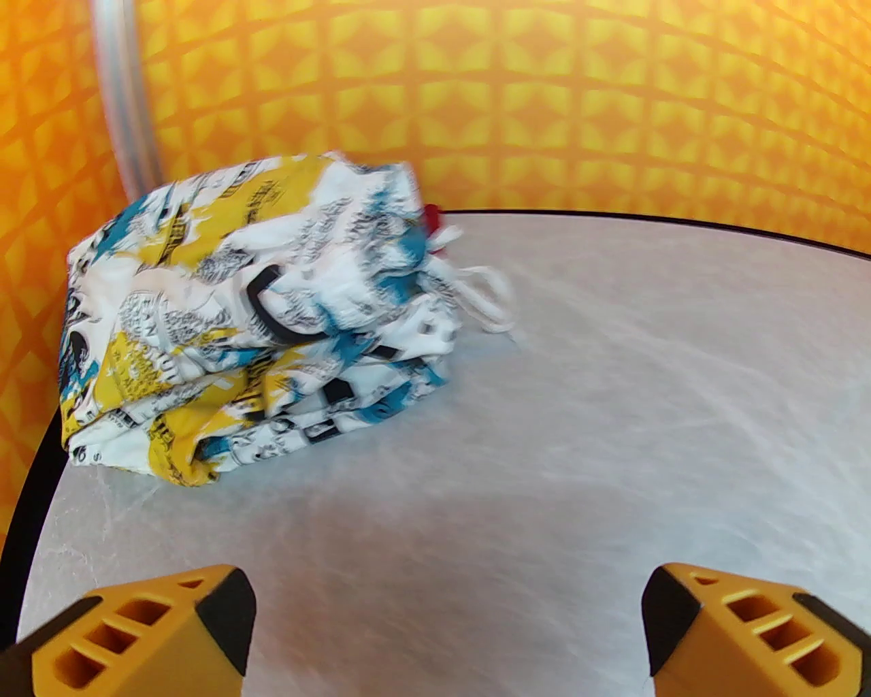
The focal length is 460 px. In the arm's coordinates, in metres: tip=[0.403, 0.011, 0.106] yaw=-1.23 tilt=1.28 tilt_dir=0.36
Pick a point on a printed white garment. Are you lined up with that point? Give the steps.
Printed white garment: at (258, 320)
Spot straight below the gripper: (426, 646)
Offset right in the image ≈ -0.078 m
Offset up in the image ≈ 0.136 m
Image right, in the arm's axes = (cos(yaw), sin(yaw)) = (cos(-1.23), sin(-1.23)) = (0.334, -0.942)
Image up, in the arm's axes = (-sin(yaw), cos(yaw)) = (0.942, 0.334)
Move = offset right × image right + offset up × image up = -0.078 × (0.334, -0.942) + 0.136 × (0.942, 0.334) = (0.102, 0.119) m
Target = tip + move = (0.403, 0.011) + (0.102, 0.119) = (0.505, 0.130) m
Distance to move = √(0.102² + 0.119²) = 0.157 m
Lined up (within 0.02 m)? 0.157 ≥ 0.02, so no
